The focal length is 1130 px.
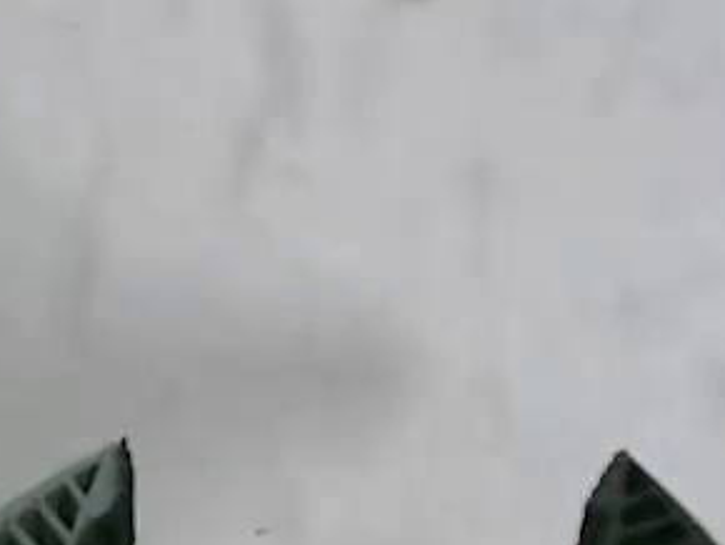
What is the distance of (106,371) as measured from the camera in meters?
0.153

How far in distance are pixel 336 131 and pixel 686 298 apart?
1.98 inches

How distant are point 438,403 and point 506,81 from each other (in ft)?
0.143

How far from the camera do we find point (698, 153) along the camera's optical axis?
154 millimetres

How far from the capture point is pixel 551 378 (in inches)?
6.05

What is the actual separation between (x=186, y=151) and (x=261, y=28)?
19 mm

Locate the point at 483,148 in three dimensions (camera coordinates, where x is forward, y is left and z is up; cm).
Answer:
(15.4, -1.6, 1.6)

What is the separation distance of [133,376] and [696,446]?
0.244ft

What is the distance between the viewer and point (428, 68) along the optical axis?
0.503 ft

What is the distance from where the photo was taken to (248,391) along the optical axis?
153 mm

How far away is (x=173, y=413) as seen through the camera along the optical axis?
0.153 metres

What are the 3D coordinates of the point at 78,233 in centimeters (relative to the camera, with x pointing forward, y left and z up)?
(15.3, 3.9, 0.5)

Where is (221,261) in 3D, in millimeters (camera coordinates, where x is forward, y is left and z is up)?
(153, 19, 2)

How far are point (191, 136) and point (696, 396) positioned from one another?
7.5cm

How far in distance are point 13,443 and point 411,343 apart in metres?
0.057

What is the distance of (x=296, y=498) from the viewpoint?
0.153 m

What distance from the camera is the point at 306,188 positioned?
0.503 ft

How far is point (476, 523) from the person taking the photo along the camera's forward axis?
0.154 meters
